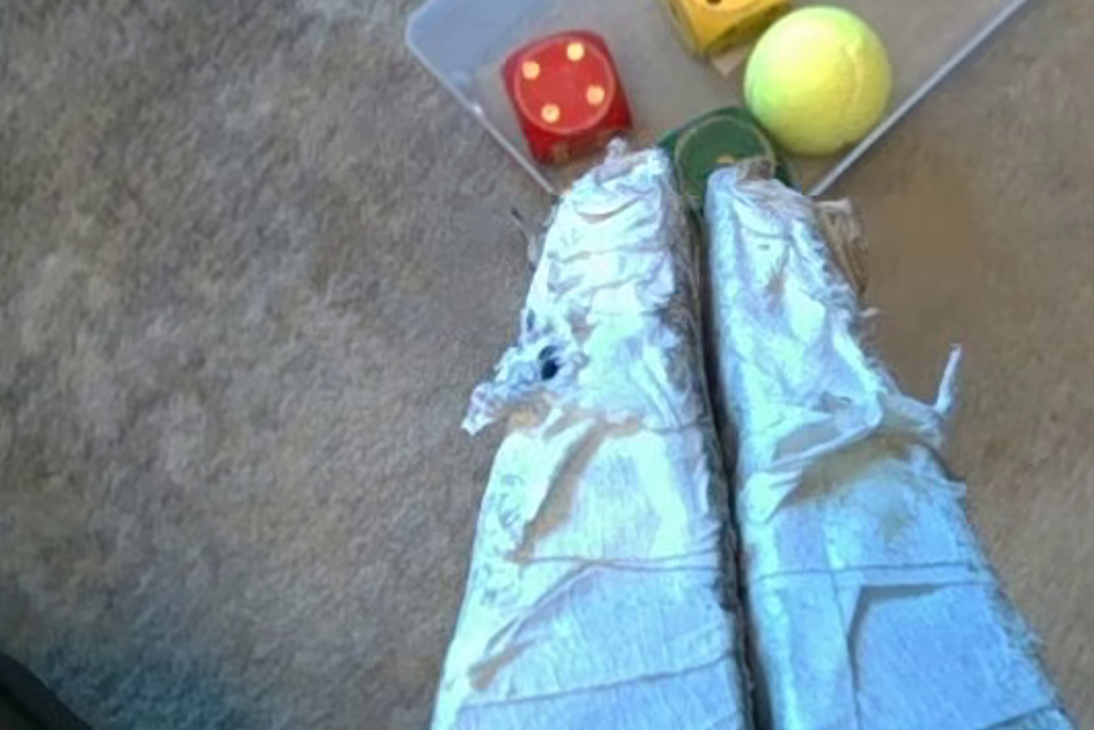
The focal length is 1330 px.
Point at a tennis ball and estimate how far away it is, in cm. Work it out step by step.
Pixel: (813, 68)
Opposite edges: (766, 131), (869, 27)
Span in pixels = sqrt((869 - 766)**2 + (131 - 27)**2) = 146 px
Actual span ~ 6.4 cm
Distance = focal length * actual span / span in pixels = 1330 * 6.4 / 146 = 58.3 cm
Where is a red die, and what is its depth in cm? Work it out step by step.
Pixel: (566, 95)
Opposite edges: (516, 115), (617, 76)
Span in pixels = sqrt((617 - 516)**2 + (115 - 76)**2) = 108 px
Actual span ~ 4.9 cm
Distance = focal length * actual span / span in pixels = 1330 * 4.9 / 108 = 60.3 cm
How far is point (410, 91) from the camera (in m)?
0.65
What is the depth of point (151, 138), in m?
0.65
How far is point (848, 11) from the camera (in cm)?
64.2
